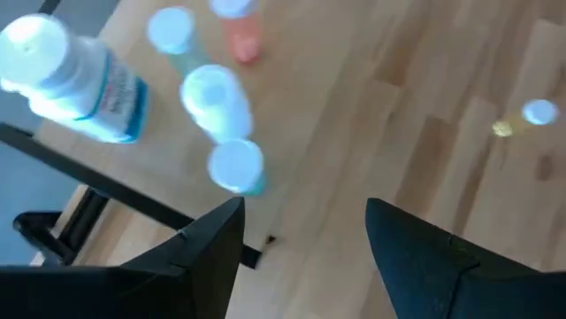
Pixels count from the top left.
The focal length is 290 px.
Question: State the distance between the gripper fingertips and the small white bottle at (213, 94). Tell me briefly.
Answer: 0.088 m away.

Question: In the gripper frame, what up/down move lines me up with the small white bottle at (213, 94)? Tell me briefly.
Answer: You'd move 0.037 m up.

